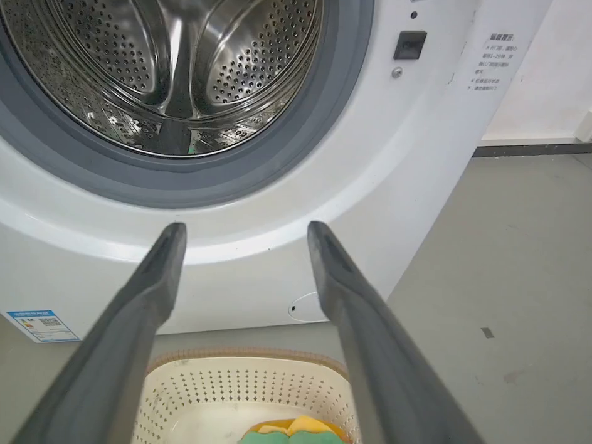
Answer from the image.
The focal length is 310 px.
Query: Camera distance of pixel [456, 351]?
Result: 59.5 cm, roughly.
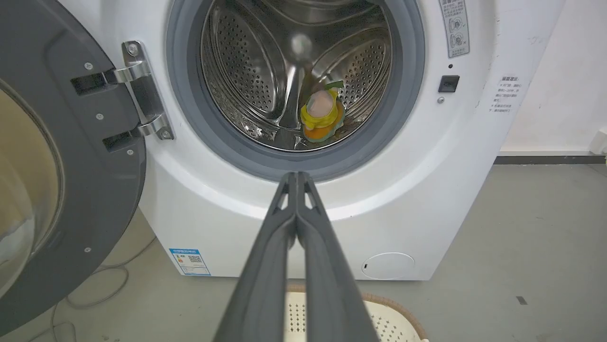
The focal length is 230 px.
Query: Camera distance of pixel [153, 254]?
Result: 66.7 cm, roughly.
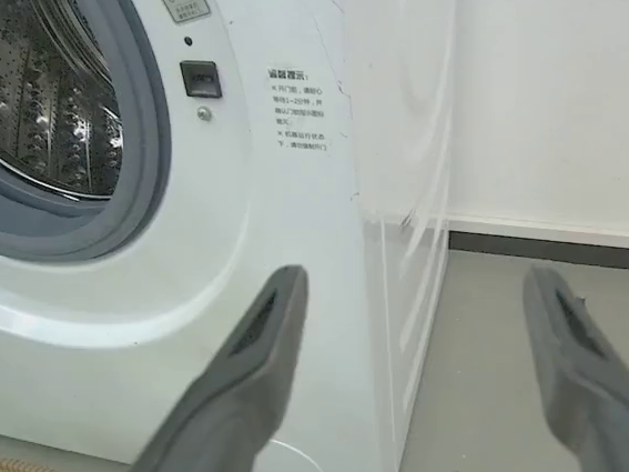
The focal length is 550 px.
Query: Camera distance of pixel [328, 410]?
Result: 46.8 cm, roughly.
